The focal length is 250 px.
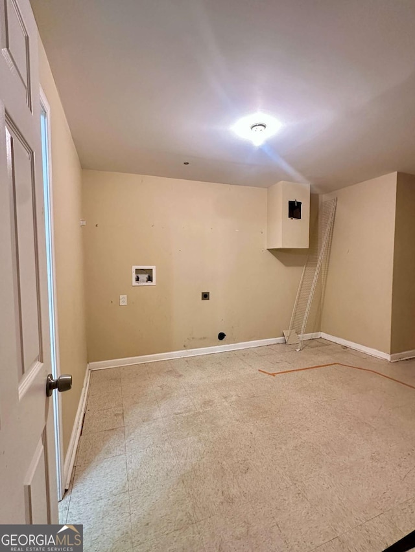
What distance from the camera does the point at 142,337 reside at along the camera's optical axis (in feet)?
10.5

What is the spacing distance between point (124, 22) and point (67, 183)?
110 centimetres

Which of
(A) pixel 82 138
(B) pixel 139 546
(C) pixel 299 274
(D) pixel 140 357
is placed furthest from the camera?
(C) pixel 299 274

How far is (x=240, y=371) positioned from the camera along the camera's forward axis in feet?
9.54

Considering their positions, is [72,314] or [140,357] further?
[140,357]

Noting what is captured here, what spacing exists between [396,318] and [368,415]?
1.66m

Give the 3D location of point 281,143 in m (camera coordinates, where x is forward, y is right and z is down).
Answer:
(2.28, 0.68, -1.23)

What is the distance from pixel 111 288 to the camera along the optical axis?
3.04 m

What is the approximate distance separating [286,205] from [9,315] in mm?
3456

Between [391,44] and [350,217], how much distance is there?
8.70 ft

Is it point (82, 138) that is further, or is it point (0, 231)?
point (82, 138)

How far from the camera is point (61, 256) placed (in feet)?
5.20

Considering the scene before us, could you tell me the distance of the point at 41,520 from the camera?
71 cm

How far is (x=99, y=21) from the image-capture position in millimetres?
1140

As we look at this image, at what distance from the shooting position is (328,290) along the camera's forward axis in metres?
4.03

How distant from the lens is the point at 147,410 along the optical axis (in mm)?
2146

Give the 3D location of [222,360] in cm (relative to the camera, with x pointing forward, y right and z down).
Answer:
(324, 20, 111)

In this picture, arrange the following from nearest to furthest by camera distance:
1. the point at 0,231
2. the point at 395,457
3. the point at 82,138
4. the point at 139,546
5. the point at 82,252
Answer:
the point at 0,231
the point at 139,546
the point at 395,457
the point at 82,138
the point at 82,252

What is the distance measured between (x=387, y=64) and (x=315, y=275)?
9.53 ft

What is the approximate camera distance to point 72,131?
6.75 ft

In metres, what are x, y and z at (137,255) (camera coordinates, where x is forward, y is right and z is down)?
(3.13, -0.89, -0.25)

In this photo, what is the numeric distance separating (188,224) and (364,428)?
9.09ft
